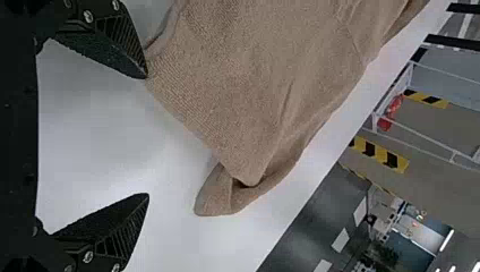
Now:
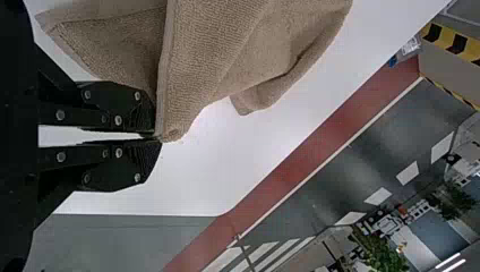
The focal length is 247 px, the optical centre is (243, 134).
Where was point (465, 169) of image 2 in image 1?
[382, 228]
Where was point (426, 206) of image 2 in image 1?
[363, 268]
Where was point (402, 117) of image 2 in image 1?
[324, 192]
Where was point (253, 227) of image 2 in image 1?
out of view
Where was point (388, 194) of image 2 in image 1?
[329, 264]
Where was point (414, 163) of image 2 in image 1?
[344, 230]
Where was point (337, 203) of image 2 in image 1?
out of view
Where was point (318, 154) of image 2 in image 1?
hidden
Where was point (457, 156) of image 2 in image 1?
[374, 217]
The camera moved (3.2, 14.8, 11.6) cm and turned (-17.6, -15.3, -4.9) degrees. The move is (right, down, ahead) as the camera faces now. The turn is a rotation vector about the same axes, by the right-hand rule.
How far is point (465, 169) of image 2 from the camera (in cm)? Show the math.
In image 1: (382, 228)
Lens distortion: small
With the camera's turn undone = (382, 228) rotated by (17.6, 15.3, 4.9) degrees = (462, 174)
Shift in y = 174 - 169 = 5 px, too small to triangulate
Estimated depth ≈ 695.5 cm
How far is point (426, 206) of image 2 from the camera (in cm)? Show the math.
In image 1: (363, 268)
Lens distortion: small
With the camera's turn undone = (363, 268) rotated by (17.6, 15.3, 4.9) degrees = (426, 208)
Shift in y = 208 - 206 = 2 px, too small to triangulate
Estimated depth ≈ 1137.6 cm
